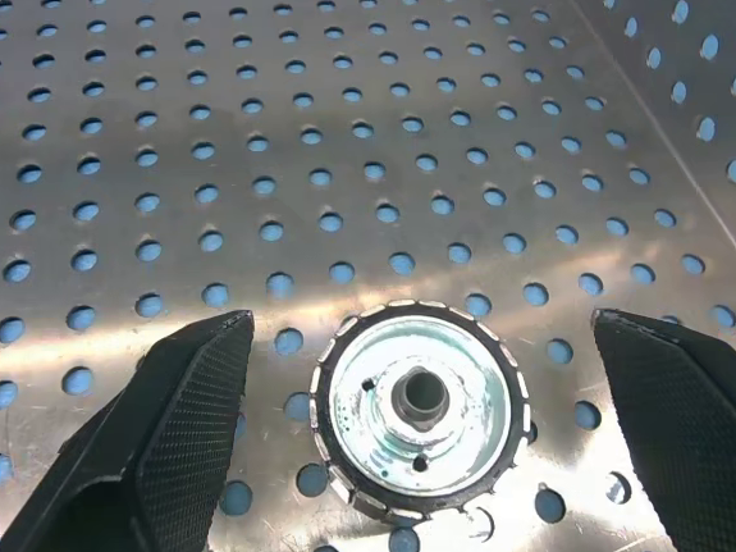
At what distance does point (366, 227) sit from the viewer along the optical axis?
147 millimetres

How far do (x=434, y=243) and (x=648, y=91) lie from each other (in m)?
0.099

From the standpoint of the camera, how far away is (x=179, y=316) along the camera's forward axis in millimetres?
131

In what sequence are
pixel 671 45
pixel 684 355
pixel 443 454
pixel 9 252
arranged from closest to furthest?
1. pixel 684 355
2. pixel 443 454
3. pixel 9 252
4. pixel 671 45

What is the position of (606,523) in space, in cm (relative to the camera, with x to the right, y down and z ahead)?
(5.2, 5.4, 11.4)

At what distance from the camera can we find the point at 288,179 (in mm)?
154

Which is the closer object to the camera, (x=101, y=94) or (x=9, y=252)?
(x=9, y=252)

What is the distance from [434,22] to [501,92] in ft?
0.141

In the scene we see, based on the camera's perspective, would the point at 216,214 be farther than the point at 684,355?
Yes

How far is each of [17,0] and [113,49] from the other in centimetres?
4.7

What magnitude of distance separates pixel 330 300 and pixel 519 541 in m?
0.071

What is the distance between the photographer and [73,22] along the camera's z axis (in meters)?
0.183

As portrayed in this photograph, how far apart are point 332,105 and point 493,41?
0.072 meters

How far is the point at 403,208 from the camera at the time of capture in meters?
0.151

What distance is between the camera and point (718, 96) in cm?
15.2

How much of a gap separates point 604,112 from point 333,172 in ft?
0.329

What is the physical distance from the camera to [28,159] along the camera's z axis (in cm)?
15.2

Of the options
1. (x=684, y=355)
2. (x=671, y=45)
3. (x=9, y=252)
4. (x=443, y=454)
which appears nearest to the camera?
(x=684, y=355)

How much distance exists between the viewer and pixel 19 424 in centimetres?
11.5

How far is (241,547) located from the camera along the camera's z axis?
0.108 meters

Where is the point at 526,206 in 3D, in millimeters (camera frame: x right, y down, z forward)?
(48, -21, 155)

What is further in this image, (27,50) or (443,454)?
(27,50)

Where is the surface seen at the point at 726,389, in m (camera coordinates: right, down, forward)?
(0.048, 0.015, 0.069)
